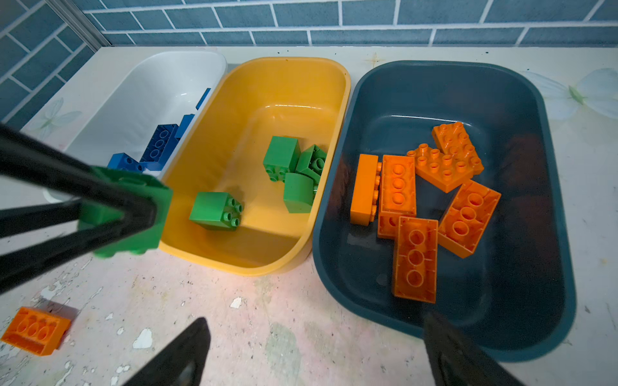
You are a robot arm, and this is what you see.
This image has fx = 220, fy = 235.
Operator: If this image were a map with north pointing up, which of the green brick located at (x=284, y=149) or the orange brick located at (x=466, y=217) would lie further north?
[1] the orange brick
[2] the green brick
Robot: [2]
Operator: Left or right: which direction should I push the orange brick located at (x=466, y=217) to widen its gap from the photo's centre line?
[1] left
[2] right
Robot: [2]
Operator: Which is horizontally closer to the image's right edge, the orange brick located at (x=466, y=217) or the green brick located at (x=284, y=149)?
[1] the green brick
[2] the orange brick
Robot: [2]
